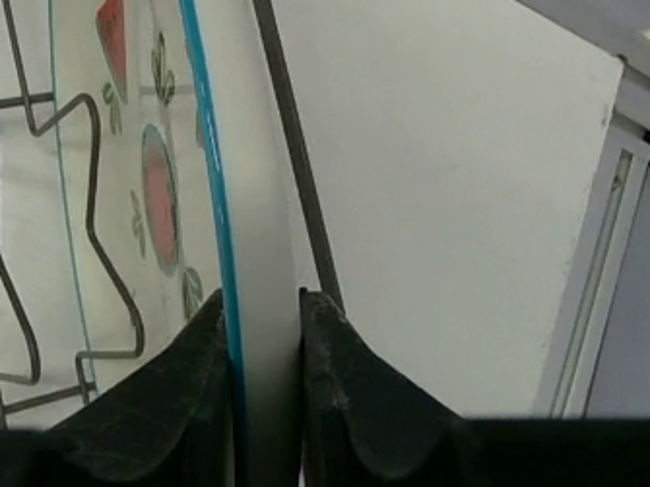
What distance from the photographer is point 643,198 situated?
0.44 m

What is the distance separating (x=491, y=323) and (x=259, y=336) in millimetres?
283

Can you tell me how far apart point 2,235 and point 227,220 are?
0.21 meters

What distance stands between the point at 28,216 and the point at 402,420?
9.46 inches

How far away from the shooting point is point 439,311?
362 millimetres

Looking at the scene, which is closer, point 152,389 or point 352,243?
point 152,389

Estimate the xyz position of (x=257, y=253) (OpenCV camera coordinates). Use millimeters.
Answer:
(-10, 1, 106)

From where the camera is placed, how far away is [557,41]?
0.40 metres

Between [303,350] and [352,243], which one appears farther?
[352,243]

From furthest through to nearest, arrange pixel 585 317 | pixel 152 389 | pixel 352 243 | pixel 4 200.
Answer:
pixel 585 317
pixel 352 243
pixel 4 200
pixel 152 389

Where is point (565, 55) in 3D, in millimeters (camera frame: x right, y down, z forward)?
(125, -98, 402)

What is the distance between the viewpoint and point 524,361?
1.247 ft

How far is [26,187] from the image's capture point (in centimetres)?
28.9

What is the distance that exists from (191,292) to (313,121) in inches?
7.04

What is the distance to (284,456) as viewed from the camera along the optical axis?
0.11m

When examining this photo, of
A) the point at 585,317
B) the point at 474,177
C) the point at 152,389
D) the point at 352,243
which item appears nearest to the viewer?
the point at 152,389

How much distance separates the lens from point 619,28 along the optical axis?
16.86 inches

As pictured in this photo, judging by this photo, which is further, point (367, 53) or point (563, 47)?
point (563, 47)

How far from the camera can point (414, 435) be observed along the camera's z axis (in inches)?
3.11

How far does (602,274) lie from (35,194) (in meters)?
0.29

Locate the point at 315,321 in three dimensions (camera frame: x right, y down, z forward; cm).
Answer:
(-0.2, 1.2, 12.2)

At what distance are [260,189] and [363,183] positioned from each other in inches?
9.68

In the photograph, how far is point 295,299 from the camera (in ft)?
0.36
